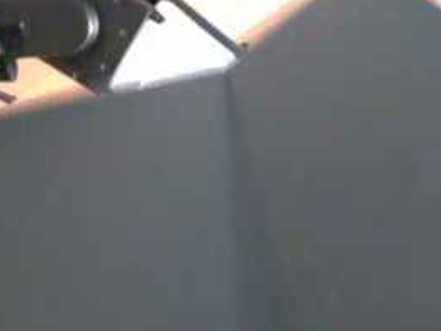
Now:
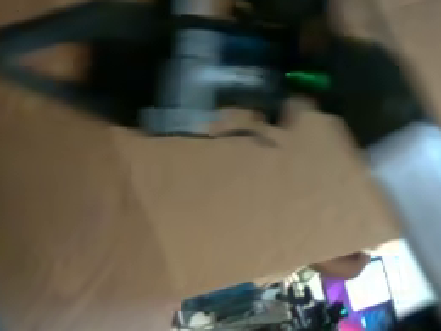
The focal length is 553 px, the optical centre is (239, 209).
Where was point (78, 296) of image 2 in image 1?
hidden
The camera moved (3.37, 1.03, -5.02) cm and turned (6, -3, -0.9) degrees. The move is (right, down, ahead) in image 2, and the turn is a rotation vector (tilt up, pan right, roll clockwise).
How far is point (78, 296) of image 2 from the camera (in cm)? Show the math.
Match in image 1: hidden, so can't triangulate
Depth by eye ≈ 69.3 cm
